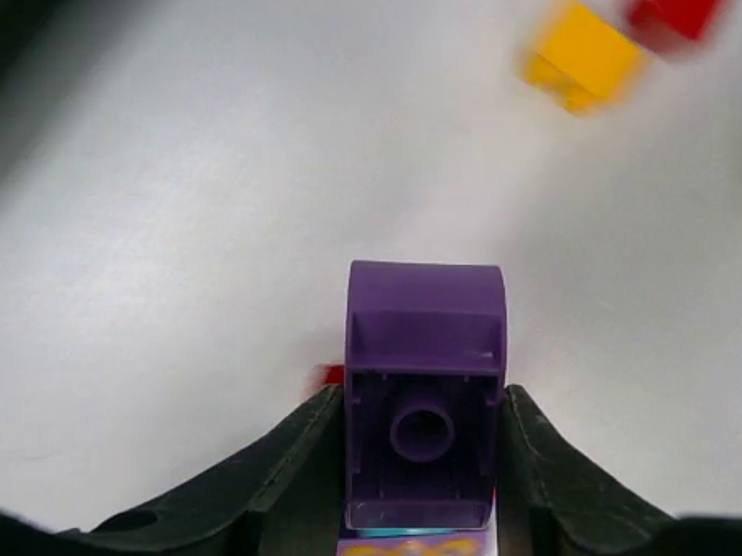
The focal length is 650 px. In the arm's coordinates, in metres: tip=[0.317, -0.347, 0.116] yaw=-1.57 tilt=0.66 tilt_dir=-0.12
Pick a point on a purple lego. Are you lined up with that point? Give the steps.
Purple lego: pixel (425, 324)
Where the gripper would land if it went straight down: (415, 400)
Error right in the image ≈ 0.001 m
Error up in the image ≈ 0.024 m
Image right, in the arm's axes = (cos(yaw), sin(yaw)) = (cos(-1.57), sin(-1.57)) = (0.001, -1.000)
Image up, in the arm's axes = (-sin(yaw), cos(yaw)) = (1.000, 0.001)
Move = error right * image right + error up * image up = 0.001 * (0.001, -1.000) + 0.024 * (1.000, 0.001) = (0.024, -0.001) m
Target = tip + move = (0.317, -0.347) + (0.024, -0.001) = (0.341, -0.348) m
Length of the move = sqrt(0.024^2 + (-0.001)^2) = 0.024 m
Lined up (within 0.02 m)? 0.024 >= 0.02, so no
